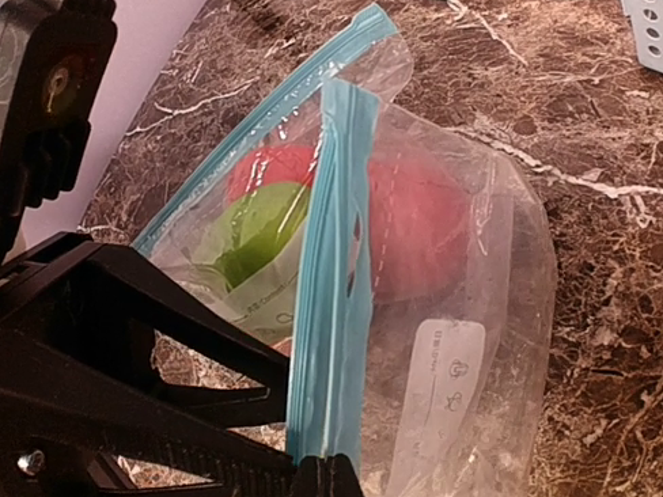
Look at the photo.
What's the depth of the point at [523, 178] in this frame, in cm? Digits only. 26.7
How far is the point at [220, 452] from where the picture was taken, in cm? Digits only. 9.0
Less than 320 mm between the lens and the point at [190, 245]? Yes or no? yes
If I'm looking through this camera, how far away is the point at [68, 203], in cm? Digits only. 63.6
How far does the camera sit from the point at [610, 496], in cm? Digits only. 17.5
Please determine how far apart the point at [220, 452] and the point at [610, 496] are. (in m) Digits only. 0.195
